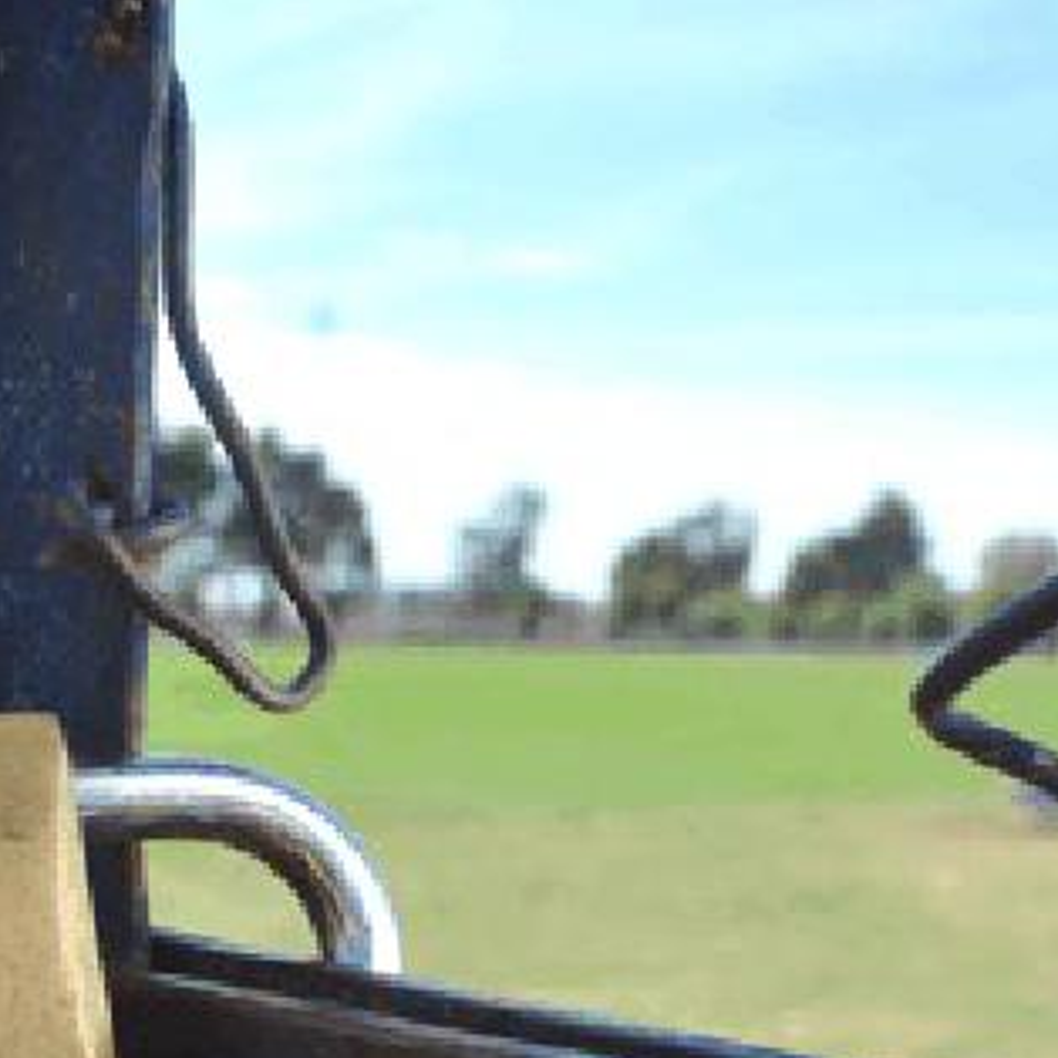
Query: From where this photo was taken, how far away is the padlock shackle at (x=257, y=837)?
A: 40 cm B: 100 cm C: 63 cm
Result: A: 40 cm
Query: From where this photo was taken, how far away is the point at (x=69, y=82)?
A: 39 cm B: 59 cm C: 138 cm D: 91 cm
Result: A: 39 cm
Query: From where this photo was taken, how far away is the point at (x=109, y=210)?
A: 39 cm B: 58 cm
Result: A: 39 cm
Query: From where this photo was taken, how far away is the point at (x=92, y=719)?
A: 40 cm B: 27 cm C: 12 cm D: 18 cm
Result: A: 40 cm
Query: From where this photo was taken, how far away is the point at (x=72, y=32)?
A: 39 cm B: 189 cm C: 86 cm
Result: A: 39 cm
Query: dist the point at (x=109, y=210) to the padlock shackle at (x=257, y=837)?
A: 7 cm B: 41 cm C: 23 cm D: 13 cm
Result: A: 7 cm
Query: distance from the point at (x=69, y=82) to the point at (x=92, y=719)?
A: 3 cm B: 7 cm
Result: B: 7 cm
